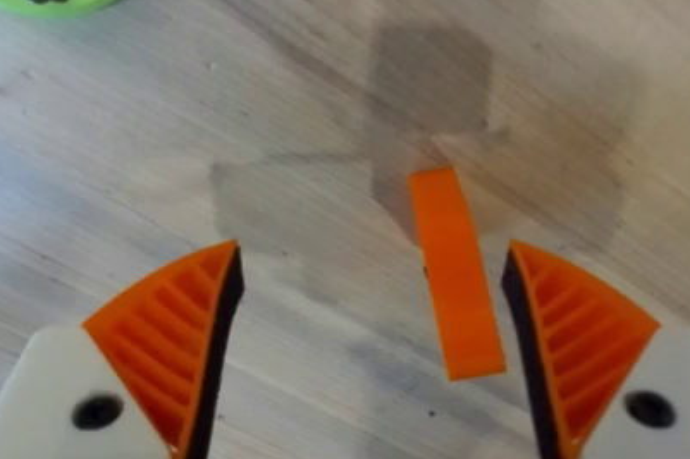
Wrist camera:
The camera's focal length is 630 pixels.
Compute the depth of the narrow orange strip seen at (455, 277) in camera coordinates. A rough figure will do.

22 cm

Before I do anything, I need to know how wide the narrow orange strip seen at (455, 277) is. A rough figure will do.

2 cm

